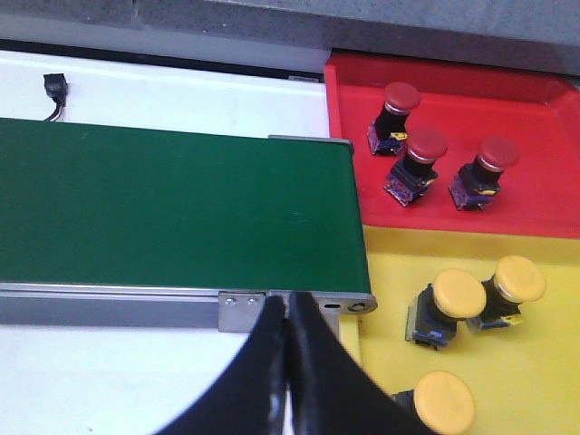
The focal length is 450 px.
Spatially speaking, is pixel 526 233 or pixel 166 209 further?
pixel 526 233

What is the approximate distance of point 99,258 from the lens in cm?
30.9

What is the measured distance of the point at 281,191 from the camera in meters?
0.364

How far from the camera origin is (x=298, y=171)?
37.8 centimetres

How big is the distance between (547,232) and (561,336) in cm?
9.3

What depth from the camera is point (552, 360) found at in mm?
376

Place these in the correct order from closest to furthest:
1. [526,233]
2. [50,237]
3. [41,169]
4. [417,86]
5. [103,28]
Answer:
[50,237] → [41,169] → [526,233] → [103,28] → [417,86]

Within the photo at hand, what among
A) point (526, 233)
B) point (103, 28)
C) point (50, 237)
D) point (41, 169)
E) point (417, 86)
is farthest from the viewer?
point (417, 86)

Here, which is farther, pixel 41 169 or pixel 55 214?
pixel 41 169

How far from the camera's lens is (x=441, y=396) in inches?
10.73

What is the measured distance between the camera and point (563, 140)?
1.798 feet

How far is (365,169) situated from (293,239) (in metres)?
0.177

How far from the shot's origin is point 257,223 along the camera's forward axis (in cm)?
34.3

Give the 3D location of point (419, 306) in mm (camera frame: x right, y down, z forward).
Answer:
(106, 80, 358)

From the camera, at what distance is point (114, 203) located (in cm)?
33.7

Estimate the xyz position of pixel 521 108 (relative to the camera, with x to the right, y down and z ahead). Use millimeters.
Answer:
(299, -126, 575)

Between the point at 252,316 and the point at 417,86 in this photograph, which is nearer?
the point at 252,316

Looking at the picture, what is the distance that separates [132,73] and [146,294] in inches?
12.72

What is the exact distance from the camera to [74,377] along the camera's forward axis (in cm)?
32.7

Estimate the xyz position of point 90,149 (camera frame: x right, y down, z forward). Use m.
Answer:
(-0.159, -0.046, 0.363)

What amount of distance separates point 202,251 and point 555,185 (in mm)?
405

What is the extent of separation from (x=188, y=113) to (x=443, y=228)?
0.977 feet

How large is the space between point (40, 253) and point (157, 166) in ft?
0.348
